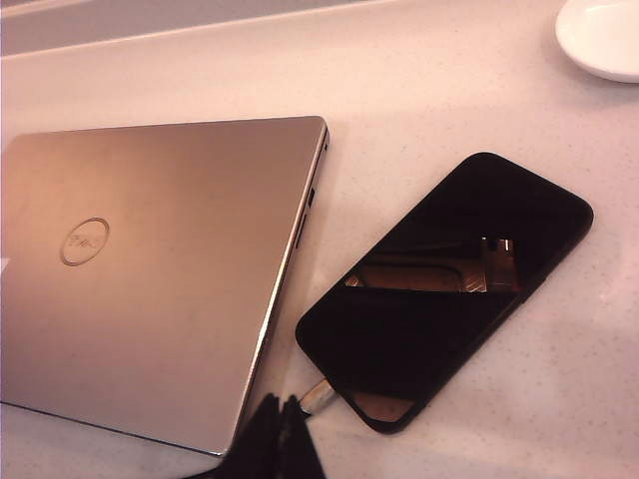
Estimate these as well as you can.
Operator: For a 4 centimeters opening, is the phone narrow enough? Return a boolean.
Robot: False
Operator: Roughly how long would you say the phone is?
Robot: ~16.4 centimeters
Operator: Find the distance between the phone and the camera.
Robot: ~24.3 centimeters
